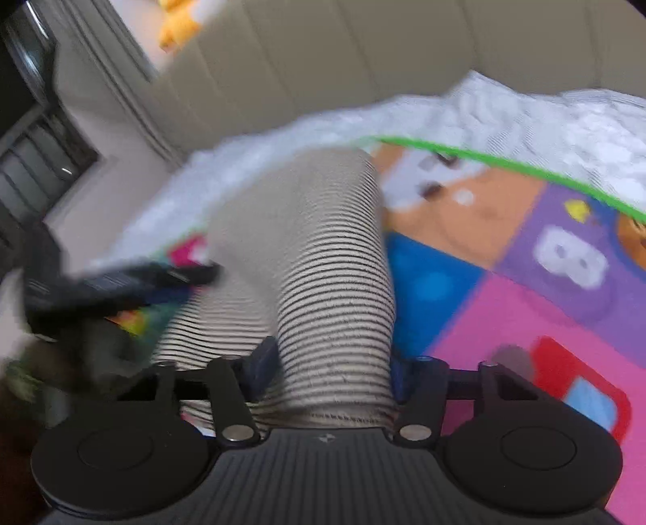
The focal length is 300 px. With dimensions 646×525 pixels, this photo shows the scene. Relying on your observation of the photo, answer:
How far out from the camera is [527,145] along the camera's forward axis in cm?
22.6

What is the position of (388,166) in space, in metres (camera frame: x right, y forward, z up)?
(0.060, 0.294, 0.110)

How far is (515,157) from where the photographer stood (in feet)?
0.73

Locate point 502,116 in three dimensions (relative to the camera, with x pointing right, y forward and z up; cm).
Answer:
(19.7, 27.0, 17.9)

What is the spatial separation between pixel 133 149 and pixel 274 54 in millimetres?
1316

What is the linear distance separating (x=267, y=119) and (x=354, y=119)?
9.73 inches

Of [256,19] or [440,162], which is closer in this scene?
[440,162]

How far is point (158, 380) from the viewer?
7.6cm

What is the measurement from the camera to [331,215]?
0.458 ft

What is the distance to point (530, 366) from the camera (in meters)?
0.12

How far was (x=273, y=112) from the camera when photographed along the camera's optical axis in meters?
0.57

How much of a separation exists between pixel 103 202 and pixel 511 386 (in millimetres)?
1754

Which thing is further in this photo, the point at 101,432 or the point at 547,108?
the point at 547,108

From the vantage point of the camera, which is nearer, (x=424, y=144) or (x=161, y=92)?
(x=424, y=144)

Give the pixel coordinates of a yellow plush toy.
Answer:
[177, 20]

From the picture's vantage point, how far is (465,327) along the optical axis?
156mm

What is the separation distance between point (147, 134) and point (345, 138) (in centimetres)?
143.8

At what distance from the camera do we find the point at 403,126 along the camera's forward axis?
0.36m
